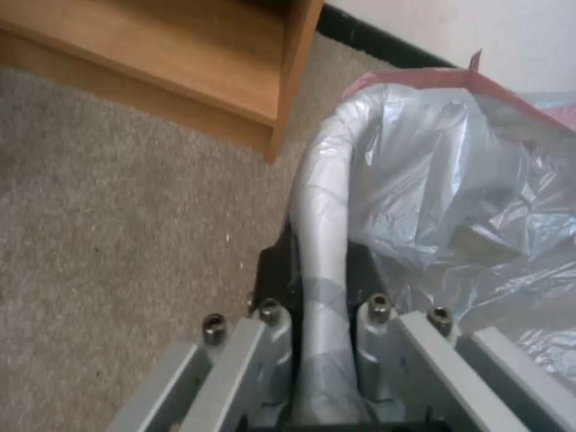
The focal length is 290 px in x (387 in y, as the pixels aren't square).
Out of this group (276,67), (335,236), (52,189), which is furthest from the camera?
(276,67)

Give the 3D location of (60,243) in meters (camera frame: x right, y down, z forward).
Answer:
(-0.258, 0.019, 0.330)

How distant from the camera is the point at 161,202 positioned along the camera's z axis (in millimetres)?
384

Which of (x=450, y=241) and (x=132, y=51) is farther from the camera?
(x=132, y=51)

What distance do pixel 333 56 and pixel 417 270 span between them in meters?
0.54

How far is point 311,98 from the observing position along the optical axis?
56.5 cm

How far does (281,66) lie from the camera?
0.47 meters

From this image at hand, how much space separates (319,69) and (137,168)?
0.39 m

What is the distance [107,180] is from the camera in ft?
1.23

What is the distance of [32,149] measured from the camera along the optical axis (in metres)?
0.36

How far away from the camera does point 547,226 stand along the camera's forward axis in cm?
17.9

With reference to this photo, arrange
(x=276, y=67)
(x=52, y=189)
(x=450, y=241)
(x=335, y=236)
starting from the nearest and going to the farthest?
1. (x=335, y=236)
2. (x=450, y=241)
3. (x=52, y=189)
4. (x=276, y=67)

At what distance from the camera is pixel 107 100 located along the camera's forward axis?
419 millimetres

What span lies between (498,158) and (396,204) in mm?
63

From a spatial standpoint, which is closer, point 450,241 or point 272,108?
point 450,241

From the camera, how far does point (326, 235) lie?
0.12 meters

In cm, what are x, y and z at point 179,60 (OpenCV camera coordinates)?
(-15.3, -17.0, 41.1)

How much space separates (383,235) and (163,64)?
35.8 centimetres

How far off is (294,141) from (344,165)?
0.39 m

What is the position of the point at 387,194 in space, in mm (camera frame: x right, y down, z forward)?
(60, -12, 177)

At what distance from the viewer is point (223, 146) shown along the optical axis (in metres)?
0.46

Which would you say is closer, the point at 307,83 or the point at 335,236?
the point at 335,236
